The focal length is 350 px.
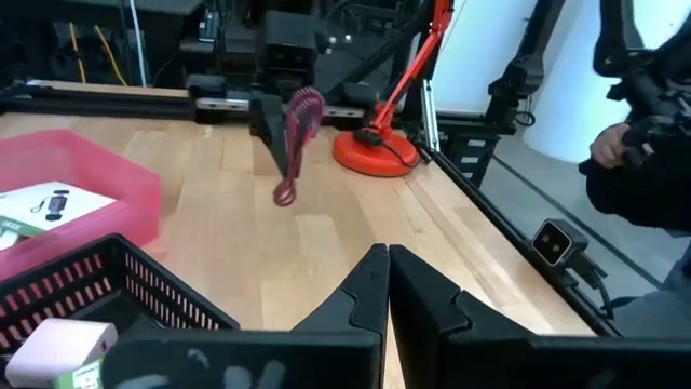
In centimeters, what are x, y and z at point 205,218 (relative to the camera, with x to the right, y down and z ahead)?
(-17.1, 2.5, 41.6)

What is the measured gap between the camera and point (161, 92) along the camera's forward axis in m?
0.74

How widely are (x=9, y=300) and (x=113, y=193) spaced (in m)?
0.18

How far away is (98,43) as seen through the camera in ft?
7.21

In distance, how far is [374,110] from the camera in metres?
0.38

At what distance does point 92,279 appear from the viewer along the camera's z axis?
288 mm

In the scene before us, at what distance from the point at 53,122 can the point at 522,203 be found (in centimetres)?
253.1

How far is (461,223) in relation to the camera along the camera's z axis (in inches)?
19.51

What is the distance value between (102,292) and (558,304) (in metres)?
0.46

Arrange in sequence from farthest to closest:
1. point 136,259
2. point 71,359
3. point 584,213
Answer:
point 584,213
point 136,259
point 71,359

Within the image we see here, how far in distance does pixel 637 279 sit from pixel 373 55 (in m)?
2.13

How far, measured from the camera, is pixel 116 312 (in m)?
0.29

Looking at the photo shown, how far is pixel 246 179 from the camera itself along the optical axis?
0.50 metres

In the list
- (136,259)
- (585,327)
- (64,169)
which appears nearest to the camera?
(136,259)

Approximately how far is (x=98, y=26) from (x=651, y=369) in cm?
109.1

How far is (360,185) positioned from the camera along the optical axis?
543 millimetres

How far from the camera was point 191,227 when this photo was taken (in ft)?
1.31

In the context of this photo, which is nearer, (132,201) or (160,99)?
(132,201)

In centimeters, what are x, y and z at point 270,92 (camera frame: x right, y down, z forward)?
(-7.8, -10.5, 34.7)

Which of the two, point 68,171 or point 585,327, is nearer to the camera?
point 585,327

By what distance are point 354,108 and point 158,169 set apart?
30.2 centimetres

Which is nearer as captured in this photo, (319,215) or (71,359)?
(71,359)

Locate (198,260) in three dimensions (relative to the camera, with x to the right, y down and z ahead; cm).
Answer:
(-15.5, 6.5, 35.7)
